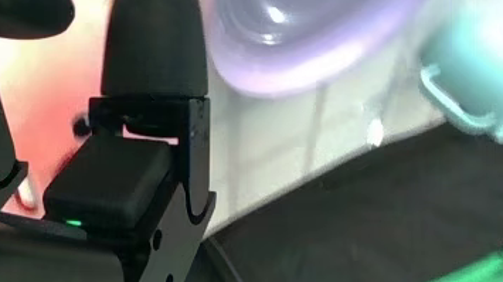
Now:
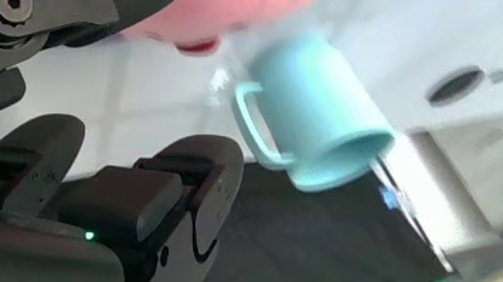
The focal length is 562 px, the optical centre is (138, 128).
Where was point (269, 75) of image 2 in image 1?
[442, 56]
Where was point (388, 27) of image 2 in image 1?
out of view
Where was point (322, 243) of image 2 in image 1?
[481, 185]
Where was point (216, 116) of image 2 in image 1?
[392, 103]
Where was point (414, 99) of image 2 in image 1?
out of view
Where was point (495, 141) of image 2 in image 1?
out of view
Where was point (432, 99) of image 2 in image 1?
out of view
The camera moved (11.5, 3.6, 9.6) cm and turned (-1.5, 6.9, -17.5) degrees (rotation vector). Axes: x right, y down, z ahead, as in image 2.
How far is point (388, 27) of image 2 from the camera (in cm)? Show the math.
Match in image 1: out of view, so can't triangulate
Depth ~ 43.4 cm
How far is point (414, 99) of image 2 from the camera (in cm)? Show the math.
Match in image 1: out of view, so can't triangulate
Depth ~ 54.8 cm
